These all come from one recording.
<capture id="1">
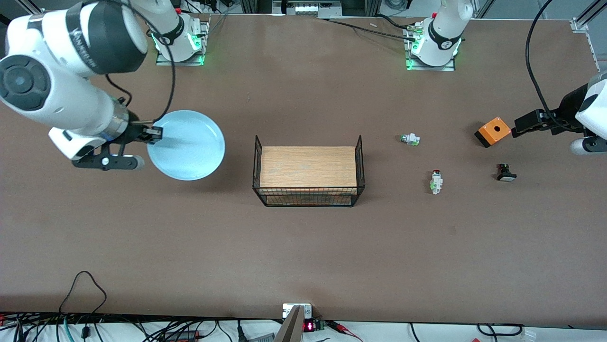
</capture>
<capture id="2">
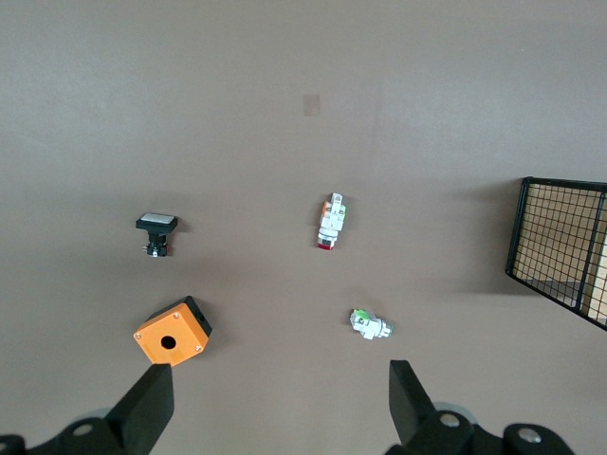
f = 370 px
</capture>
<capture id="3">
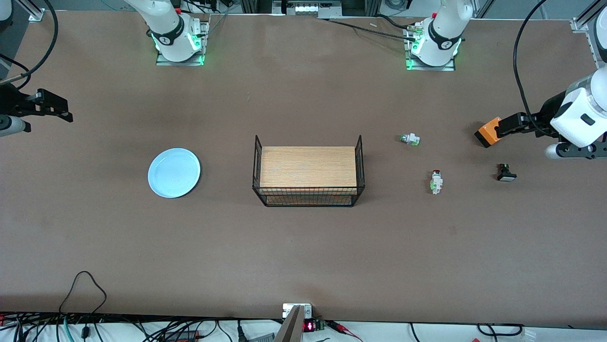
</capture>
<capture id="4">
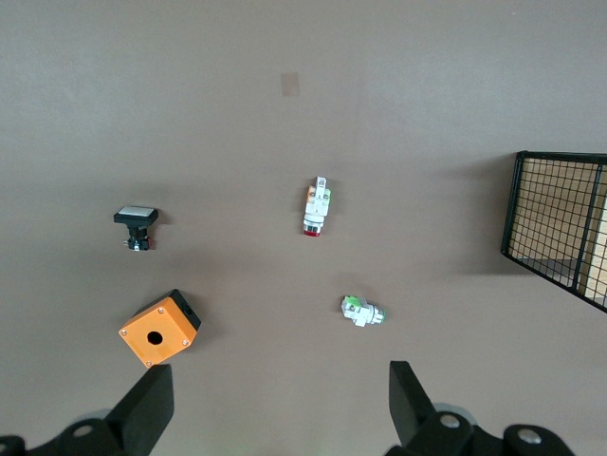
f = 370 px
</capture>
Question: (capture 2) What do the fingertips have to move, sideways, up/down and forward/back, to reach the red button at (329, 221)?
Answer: right by 4.3 centimetres, up by 4.5 centimetres, forward by 36.7 centimetres

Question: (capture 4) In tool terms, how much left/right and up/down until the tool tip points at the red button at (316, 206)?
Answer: right by 2.3 centimetres, up by 6.7 centimetres

